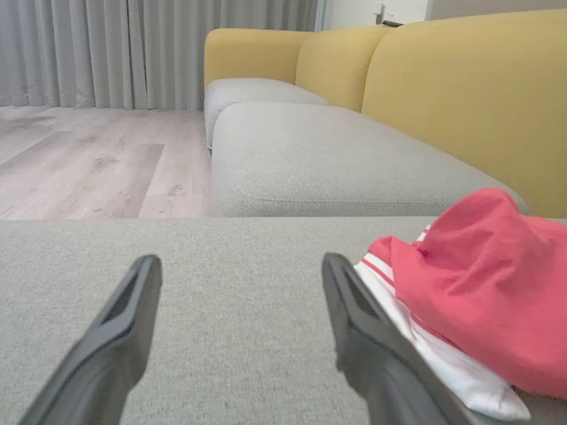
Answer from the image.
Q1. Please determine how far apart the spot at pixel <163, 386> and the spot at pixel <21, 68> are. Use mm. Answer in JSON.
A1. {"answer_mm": 3918}

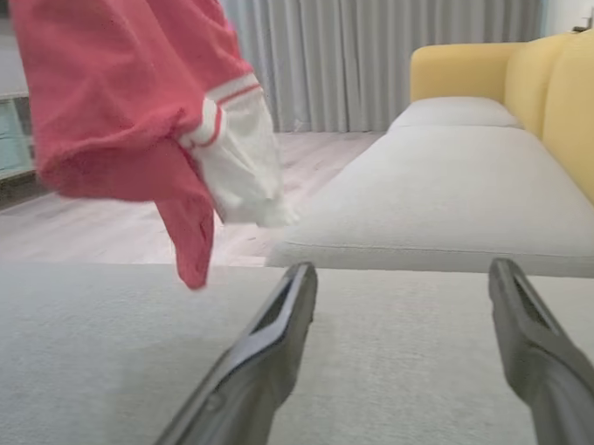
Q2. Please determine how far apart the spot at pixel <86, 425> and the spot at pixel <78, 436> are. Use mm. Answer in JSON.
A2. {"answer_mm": 9}

